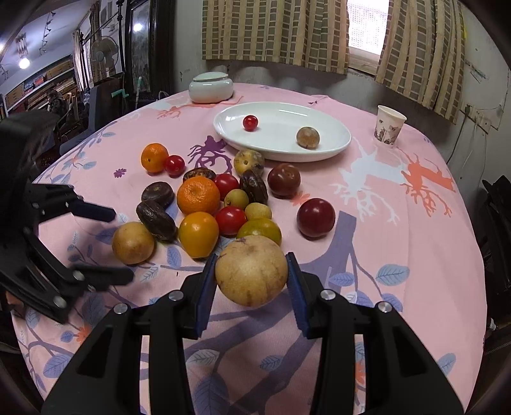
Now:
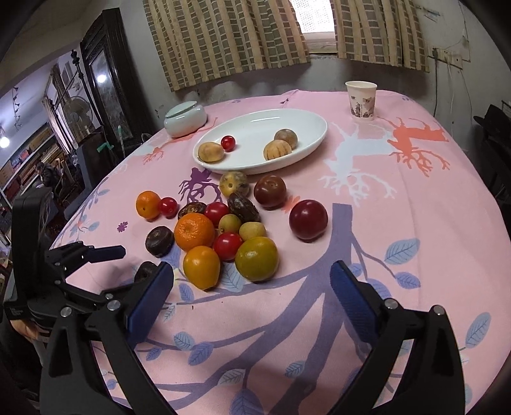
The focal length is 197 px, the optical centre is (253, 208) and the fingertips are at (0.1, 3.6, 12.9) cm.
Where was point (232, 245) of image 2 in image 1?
[235, 220]
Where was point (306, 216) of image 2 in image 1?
[317, 214]
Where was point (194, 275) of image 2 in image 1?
[189, 240]
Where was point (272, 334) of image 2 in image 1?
[255, 321]
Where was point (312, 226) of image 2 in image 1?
[319, 225]
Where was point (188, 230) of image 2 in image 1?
[195, 192]
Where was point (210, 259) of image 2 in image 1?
[210, 228]
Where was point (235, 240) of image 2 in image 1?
[239, 216]
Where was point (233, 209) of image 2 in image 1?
[245, 186]
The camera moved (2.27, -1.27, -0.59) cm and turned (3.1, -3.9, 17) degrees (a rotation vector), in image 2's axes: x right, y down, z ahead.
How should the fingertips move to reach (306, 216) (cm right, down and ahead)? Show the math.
Match in image 1: (317, 214)
Lens distortion: small
Corrected for the turn = (317, 214) rotated by (-3.1, 3.9, -17) degrees = (333, 203)
Disparity in x = 333 - 306 = 27 px
Pixels from centre = 333 - 253 = 80 px
Depth = (focal length * move right - pixels from centre * move ahead) / disparity = (197 * 2.27 - 80 * (-0.59)) / 27 = (447.19 - (-47.2)) / 27 = 494.39 / 27 = 18.3 cm
Right of the camera: about 5.1 cm
Down from the camera: about 0.8 cm
From the fingertips = (right, down, depth) - fingertips = (5.1, 0.8, 18.3) - (0.1, 3.6, 12.9) = (5.0, -2.8, 5.4) cm
Between the fingers? no
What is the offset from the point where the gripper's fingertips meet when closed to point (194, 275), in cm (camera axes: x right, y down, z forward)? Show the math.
Match in image 1: (189, 240)
Lens distortion: too large to triangulate
Depth: about 17.0 cm
Right of the camera: about -5.5 cm
Down from the camera: about 6.2 cm
From the fingertips = (right, down, depth) - fingertips = (-5.5, 6.2, 17.0) - (0.1, 3.6, 12.9) = (-5.6, 2.6, 4.1) cm
Between the fingers? no
